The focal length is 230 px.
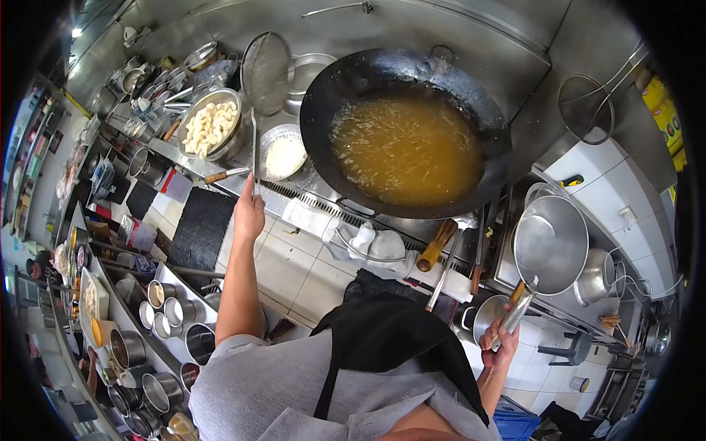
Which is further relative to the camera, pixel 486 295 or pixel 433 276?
pixel 486 295

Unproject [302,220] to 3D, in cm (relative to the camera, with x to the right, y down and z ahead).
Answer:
(-16.1, -0.9, 78.5)

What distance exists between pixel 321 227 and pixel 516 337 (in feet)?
2.189

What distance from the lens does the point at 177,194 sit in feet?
5.721

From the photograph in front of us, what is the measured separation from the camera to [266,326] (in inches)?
48.17

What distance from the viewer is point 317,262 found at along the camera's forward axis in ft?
5.052

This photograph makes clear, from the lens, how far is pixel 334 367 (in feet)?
0.670

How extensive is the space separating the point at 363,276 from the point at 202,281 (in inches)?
52.51

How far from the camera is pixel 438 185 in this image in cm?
62.9

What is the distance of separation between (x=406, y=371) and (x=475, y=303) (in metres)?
0.807

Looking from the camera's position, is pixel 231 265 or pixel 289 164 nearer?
pixel 231 265

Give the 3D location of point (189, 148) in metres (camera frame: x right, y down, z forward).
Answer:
(-0.693, -0.329, 0.769)

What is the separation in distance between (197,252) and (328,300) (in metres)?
1.228

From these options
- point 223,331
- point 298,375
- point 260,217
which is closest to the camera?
point 298,375

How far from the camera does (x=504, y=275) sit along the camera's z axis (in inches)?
25.42

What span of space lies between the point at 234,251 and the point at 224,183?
0.606 metres

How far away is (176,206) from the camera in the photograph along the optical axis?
180.0cm

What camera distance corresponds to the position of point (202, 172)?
889mm

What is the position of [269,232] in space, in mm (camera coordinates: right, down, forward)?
(-587, 65, 1622)

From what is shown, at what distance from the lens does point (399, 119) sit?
0.723 meters

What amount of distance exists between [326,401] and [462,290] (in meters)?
0.680

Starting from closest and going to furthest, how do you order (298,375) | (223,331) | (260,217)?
(298,375), (223,331), (260,217)
